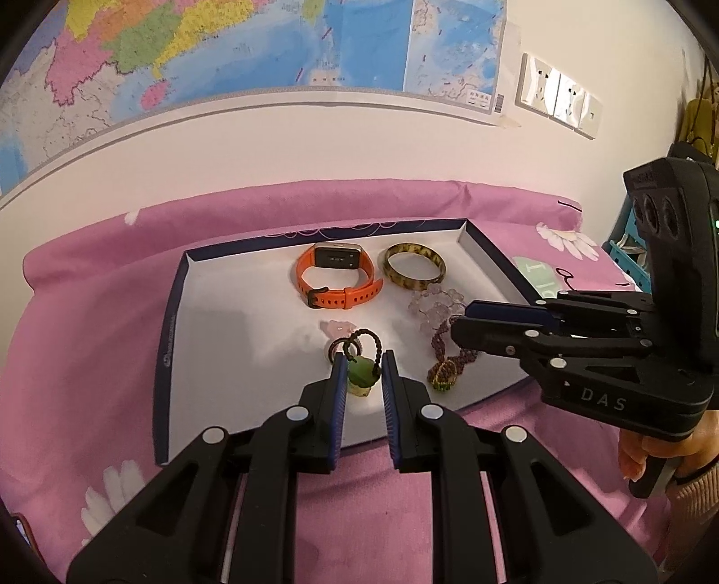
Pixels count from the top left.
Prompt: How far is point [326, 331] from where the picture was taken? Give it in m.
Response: around 0.201 m

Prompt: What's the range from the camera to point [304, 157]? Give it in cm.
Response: around 28.3 cm

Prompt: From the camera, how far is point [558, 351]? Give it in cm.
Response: around 9.5 cm

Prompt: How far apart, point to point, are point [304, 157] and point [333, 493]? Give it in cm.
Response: around 31.1 cm

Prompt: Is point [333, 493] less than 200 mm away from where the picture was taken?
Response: yes

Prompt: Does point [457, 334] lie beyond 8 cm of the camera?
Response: yes

